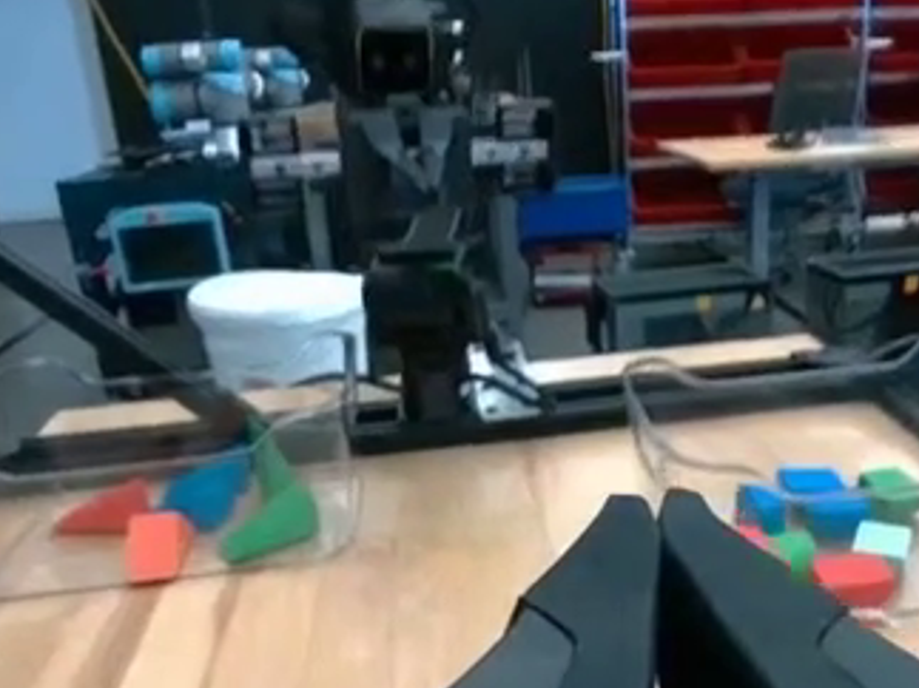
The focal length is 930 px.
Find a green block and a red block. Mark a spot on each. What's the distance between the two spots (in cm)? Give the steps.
Green block: at (283, 524), depth ≈ 56.7 cm
Red block: at (98, 518), depth ≈ 54.6 cm
Difference in the image plane ≈ 10.4 cm
Depth difference = 56.7 − 54.6 = 2.1 cm
Straight-line distance = √(difference in the image plane² + depth difference²) = √(10.4² + 2.1²) = 10.6 cm
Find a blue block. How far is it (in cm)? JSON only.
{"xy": [206, 490], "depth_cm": 54.7}
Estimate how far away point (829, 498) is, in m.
0.515
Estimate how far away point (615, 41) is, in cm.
380.3
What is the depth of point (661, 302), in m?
2.472
